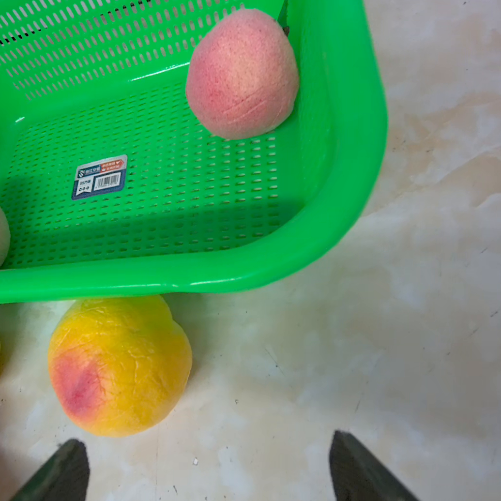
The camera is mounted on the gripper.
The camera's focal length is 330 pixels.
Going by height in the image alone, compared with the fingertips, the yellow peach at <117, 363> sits higher.
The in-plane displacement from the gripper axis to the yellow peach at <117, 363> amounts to 1.8 in to the left and 0.8 in down.
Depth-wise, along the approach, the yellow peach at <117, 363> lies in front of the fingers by 2.4 in.
